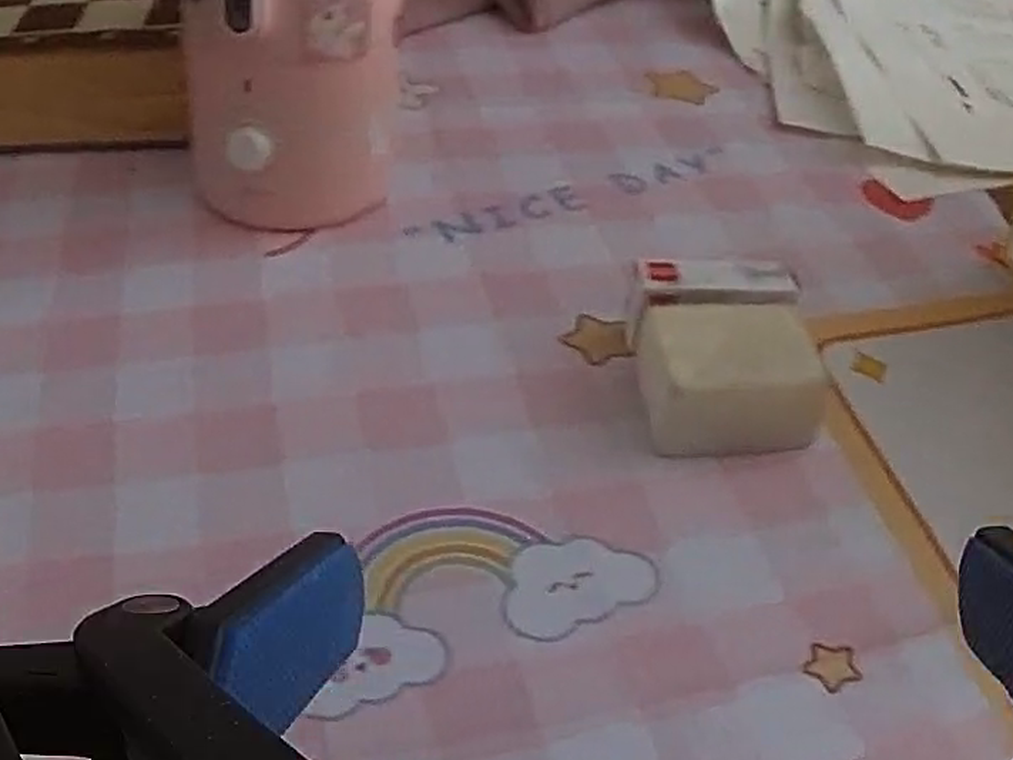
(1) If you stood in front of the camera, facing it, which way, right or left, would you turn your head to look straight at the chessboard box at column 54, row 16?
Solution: right
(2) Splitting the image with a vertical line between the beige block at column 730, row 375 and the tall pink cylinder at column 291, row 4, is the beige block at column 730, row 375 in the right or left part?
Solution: right
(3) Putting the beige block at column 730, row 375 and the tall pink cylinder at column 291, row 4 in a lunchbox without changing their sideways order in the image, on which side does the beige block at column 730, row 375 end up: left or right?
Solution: right
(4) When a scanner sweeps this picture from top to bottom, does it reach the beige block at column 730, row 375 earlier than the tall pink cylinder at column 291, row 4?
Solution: no
